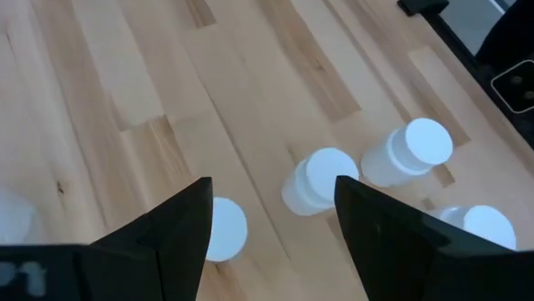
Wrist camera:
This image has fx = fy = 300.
State the lateral offset of the bottle at pixel (414, 149) with respect to the gripper tips. (Unit: cm) No need to be exact. Don't use digits.
Answer:
right eleven centimetres
how far till the fingertips are even with the bottle at pixel (414, 149)
(Unit: cm) No need to be exact. Don't use digits.
Answer:
ten centimetres
